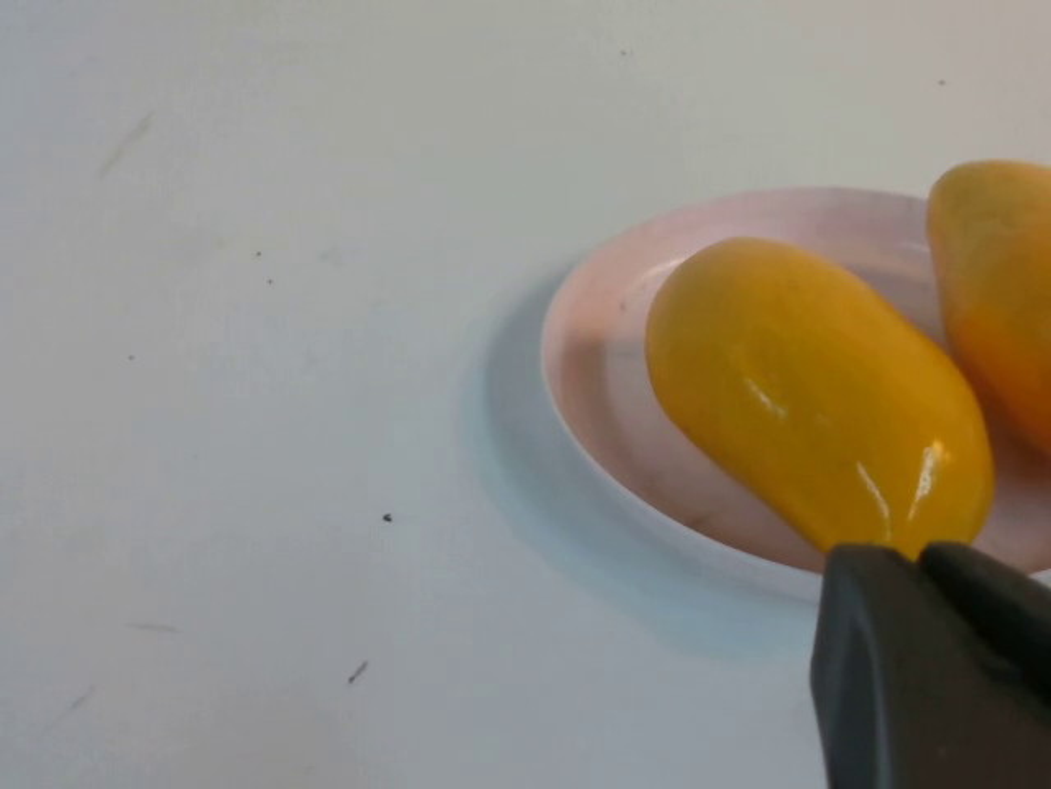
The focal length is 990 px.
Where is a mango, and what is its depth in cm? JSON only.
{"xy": [800, 382], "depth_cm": 24.4}
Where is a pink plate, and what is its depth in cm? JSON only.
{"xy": [662, 477], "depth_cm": 29.5}
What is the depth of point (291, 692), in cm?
25.0
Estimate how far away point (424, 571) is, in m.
0.275
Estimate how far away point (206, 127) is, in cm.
48.7
